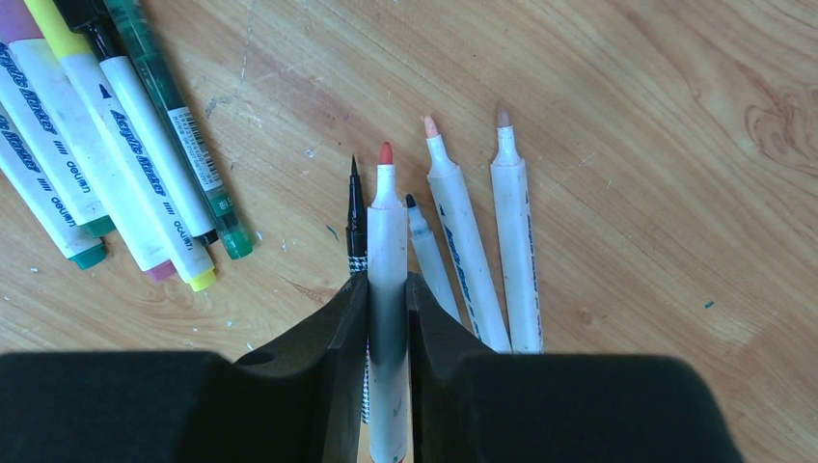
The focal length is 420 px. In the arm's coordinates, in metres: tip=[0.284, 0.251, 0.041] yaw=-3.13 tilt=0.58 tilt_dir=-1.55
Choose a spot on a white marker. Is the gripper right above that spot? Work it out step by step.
White marker: at (509, 178)
Spot straight below the gripper: (388, 283)
Offset right in the image ≈ 0.043 m
Offset up in the image ≈ 0.036 m
Image right, in the arm's axes = (cos(yaw), sin(yaw)) = (cos(-3.13), sin(-3.13)) = (-1.000, -0.012)
Image up, in the arm's axes = (-sin(yaw), cos(yaw)) = (0.012, -1.000)
Move = offset right × image right + offset up × image up = 0.043 × (-1.000, -0.012) + 0.036 × (0.012, -1.000) = (-0.043, -0.037) m
New position = tip + move = (0.284, 0.251) + (-0.043, -0.037) = (0.241, 0.214) m
Length of the move = √((-0.043)² + (-0.037)²) = 0.057 m
Lined up (within 0.02 m)? 0.057 ≥ 0.02, so no
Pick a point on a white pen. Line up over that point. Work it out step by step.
White pen: at (447, 182)
Spot straight below the gripper: (388, 283)
Offset right in the image ≈ 0.021 m
Offset up in the image ≈ 0.035 m
Image right, in the arm's axes = (cos(yaw), sin(yaw)) = (cos(-3.13), sin(-3.13)) = (-1.000, -0.012)
Image up, in the arm's axes = (-sin(yaw), cos(yaw)) = (0.012, -1.000)
Move = offset right × image right + offset up × image up = 0.021 × (-1.000, -0.012) + 0.035 × (0.012, -1.000) = (-0.021, -0.035) m
New position = tip + move = (0.284, 0.251) + (-0.021, -0.035) = (0.263, 0.216) m
Length of the move = √((-0.021)² + (-0.035)²) = 0.041 m
Lined up before the move (within 0.02 m)? 0.041 ≥ 0.02, so no
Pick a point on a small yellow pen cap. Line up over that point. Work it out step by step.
Small yellow pen cap: at (67, 42)
Spot straight below the gripper: (388, 283)
Offset right in the image ≈ -0.106 m
Offset up in the image ≈ 0.081 m
Image right, in the arm's axes = (cos(yaw), sin(yaw)) = (cos(-3.13), sin(-3.13)) = (-1.000, -0.012)
Image up, in the arm's axes = (-sin(yaw), cos(yaw)) = (0.012, -1.000)
Move = offset right × image right + offset up × image up = -0.106 × (-1.000, -0.012) + 0.081 × (0.012, -1.000) = (0.107, -0.080) m
New position = tip + move = (0.284, 0.251) + (0.107, -0.080) = (0.391, 0.171) m
Length of the move = √(0.107² + (-0.080)²) = 0.134 m
Lined up before the move (within 0.02 m)? 0.134 ≥ 0.02, so no
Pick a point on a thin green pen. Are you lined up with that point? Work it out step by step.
Thin green pen: at (126, 21)
Spot straight below the gripper: (388, 283)
Offset right in the image ≈ -0.085 m
Offset up in the image ≈ 0.088 m
Image right, in the arm's axes = (cos(yaw), sin(yaw)) = (cos(-3.13), sin(-3.13)) = (-1.000, -0.012)
Image up, in the arm's axes = (-sin(yaw), cos(yaw)) = (0.012, -1.000)
Move = offset right × image right + offset up × image up = -0.085 × (-1.000, -0.012) + 0.088 × (0.012, -1.000) = (0.086, -0.087) m
New position = tip + move = (0.284, 0.251) + (0.086, -0.087) = (0.370, 0.164) m
Length of the move = √(0.086² + (-0.087)²) = 0.122 m
Lined up (within 0.02 m)? 0.122 ≥ 0.02, so no
